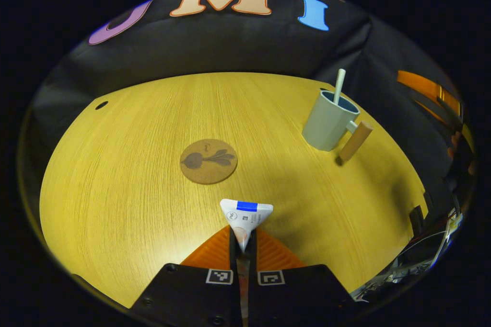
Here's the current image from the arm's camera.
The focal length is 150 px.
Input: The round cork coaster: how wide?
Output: 8.7 centimetres.
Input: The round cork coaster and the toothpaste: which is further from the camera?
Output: The round cork coaster.
